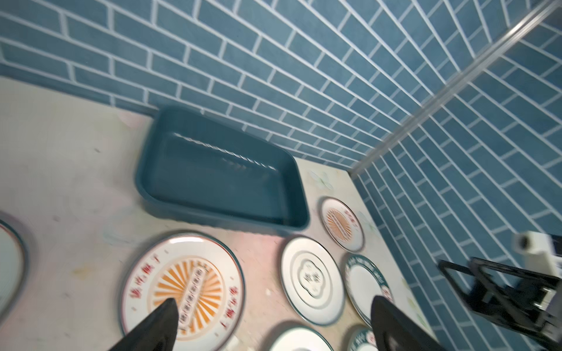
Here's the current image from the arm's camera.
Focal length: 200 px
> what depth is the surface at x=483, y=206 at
The surface at x=483, y=206 sits about 58.6 centimeters away.
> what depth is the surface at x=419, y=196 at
The surface at x=419, y=196 sits about 72.2 centimeters away.
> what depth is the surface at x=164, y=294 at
The surface at x=164, y=294 sits about 29.7 centimeters away.
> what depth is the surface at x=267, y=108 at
The surface at x=267, y=108 sits about 56.2 centimeters away.
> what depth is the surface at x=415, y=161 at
The surface at x=415, y=161 sits about 74.7 centimeters away.
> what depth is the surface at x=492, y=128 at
The surface at x=492, y=128 sits about 58.9 centimeters away.
